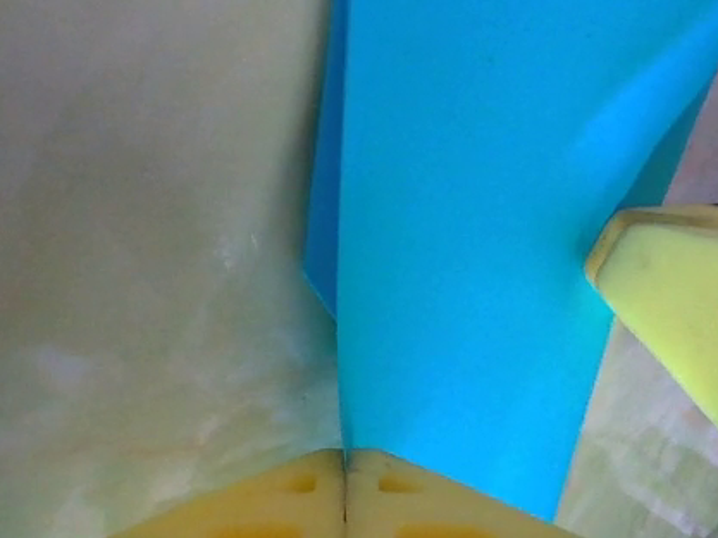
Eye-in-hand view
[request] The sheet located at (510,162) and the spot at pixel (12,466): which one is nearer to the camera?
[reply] the spot at pixel (12,466)
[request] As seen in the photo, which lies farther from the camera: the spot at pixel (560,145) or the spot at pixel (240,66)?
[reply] the spot at pixel (560,145)
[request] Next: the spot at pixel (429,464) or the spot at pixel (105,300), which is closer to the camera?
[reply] the spot at pixel (105,300)
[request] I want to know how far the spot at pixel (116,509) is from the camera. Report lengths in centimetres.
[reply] ~8.0 centimetres
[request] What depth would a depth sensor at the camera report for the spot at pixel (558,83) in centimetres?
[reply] ~10.1 centimetres
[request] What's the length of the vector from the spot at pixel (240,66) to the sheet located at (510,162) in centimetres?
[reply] ~4.9 centimetres
